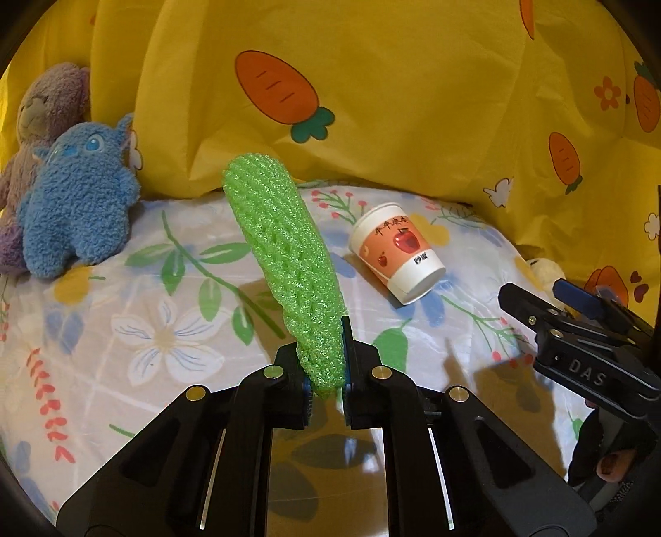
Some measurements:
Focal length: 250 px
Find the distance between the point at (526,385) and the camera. 168 mm
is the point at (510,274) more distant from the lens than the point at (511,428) yes
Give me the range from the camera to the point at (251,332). 187 mm
